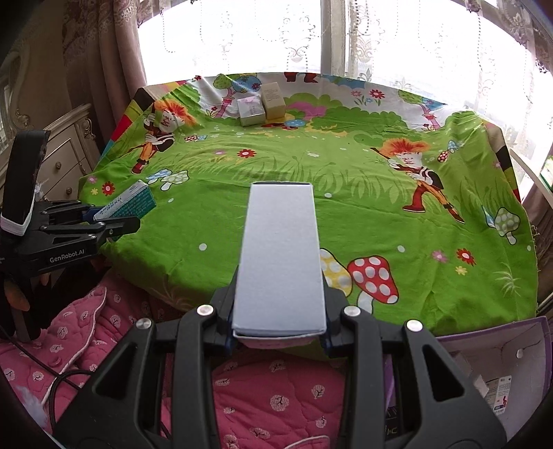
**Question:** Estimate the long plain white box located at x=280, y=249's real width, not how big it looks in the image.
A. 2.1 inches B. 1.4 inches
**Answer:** B. 1.4 inches

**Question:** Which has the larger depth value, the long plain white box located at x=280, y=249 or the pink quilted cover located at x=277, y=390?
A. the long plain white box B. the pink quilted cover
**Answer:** B. the pink quilted cover

